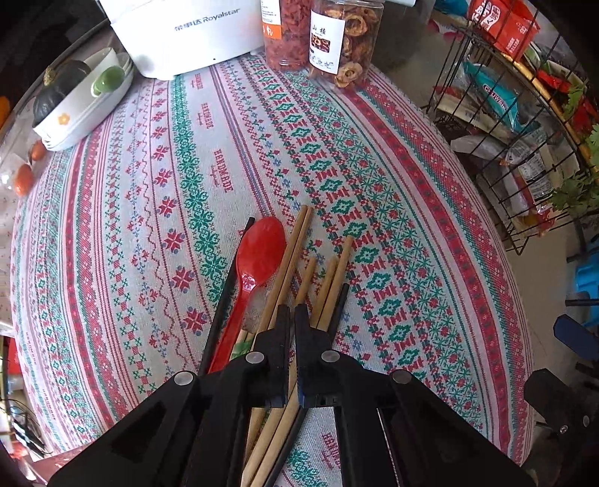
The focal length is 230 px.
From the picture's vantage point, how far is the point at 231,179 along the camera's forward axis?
157 millimetres

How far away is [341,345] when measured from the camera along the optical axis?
127mm

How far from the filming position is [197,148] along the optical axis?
165 millimetres

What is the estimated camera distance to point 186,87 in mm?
189

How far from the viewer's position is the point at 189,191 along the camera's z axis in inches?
6.13

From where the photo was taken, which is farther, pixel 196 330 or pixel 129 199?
pixel 129 199

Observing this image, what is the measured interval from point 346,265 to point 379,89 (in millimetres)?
194

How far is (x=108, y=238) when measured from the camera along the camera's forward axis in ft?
0.481

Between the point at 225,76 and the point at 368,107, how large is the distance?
15.7 centimetres

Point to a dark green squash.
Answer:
[60, 86]

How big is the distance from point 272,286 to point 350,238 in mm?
57

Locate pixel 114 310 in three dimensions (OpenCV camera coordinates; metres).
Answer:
(-0.136, 0.044, 0.133)

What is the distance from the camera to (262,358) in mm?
69

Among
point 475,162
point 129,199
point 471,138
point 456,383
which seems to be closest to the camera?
point 456,383

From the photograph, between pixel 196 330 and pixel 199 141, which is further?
pixel 199 141

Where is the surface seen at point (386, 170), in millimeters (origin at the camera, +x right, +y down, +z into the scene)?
(71, -62, 156)

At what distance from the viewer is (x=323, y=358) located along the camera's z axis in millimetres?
71

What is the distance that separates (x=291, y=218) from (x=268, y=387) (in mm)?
107
